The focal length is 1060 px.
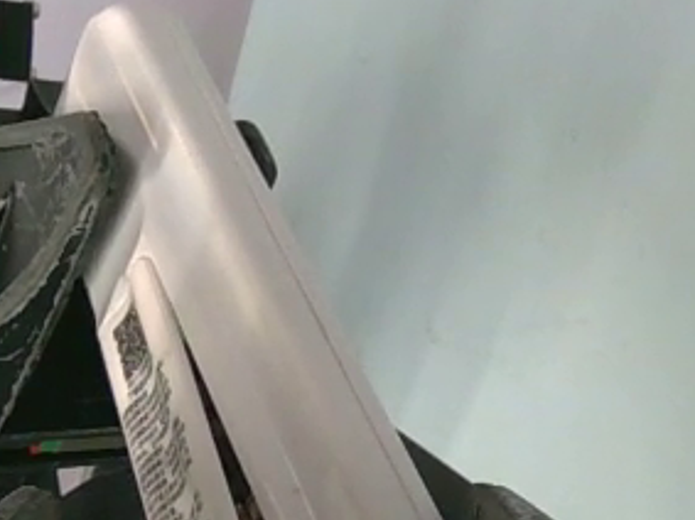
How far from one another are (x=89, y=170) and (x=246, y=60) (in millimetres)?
496

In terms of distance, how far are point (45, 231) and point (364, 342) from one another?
0.343m

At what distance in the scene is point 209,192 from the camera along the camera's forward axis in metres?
0.164

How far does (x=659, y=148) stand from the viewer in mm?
390

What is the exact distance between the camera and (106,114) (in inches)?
7.28

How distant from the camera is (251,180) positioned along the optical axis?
0.168m

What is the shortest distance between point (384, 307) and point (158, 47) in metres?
0.329

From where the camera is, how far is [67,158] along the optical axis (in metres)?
0.172

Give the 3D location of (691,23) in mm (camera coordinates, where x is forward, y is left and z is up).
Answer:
(388, -118, 81)

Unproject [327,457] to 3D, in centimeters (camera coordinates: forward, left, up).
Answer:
(13.9, 0.3, -2.6)

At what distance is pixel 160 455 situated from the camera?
16.2 cm

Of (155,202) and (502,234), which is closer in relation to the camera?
(155,202)

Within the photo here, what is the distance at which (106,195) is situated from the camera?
169mm

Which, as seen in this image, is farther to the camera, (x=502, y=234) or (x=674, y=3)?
(x=502, y=234)

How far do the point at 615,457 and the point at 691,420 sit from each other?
0.111ft

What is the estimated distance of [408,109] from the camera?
1.683ft

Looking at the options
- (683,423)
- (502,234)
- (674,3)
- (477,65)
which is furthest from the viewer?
(477,65)

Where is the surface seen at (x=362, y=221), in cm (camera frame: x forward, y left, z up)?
(52.8, -0.6, 1.7)

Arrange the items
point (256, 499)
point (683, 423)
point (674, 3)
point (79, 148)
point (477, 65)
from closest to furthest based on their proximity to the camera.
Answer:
point (256, 499) → point (79, 148) → point (683, 423) → point (674, 3) → point (477, 65)

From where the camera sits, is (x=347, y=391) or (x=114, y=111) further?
(x=114, y=111)

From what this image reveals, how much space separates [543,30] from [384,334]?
15.1 centimetres

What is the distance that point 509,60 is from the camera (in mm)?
462

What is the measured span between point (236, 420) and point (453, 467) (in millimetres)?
312
